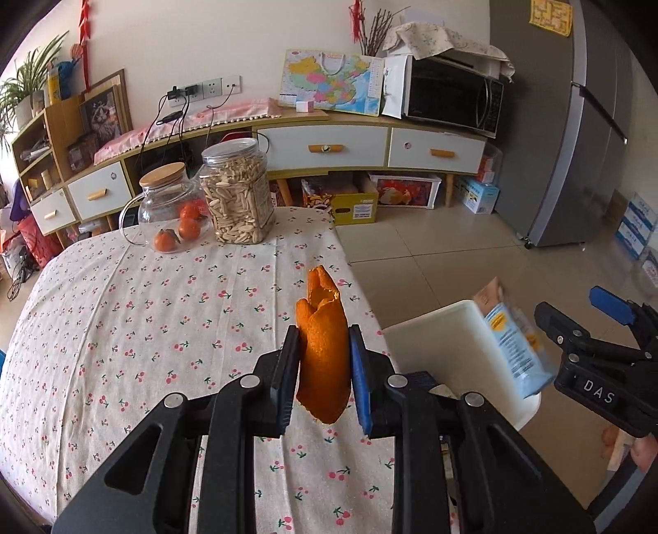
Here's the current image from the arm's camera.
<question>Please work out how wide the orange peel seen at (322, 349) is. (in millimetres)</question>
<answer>20 millimetres</answer>
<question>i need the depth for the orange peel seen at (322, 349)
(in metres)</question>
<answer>0.100 metres</answer>
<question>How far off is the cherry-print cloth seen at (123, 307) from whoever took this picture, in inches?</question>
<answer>11.1 inches</answer>
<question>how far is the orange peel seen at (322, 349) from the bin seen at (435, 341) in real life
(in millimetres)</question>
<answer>369 millimetres</answer>
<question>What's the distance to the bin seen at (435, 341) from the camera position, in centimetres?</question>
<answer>40.0 centimetres</answer>
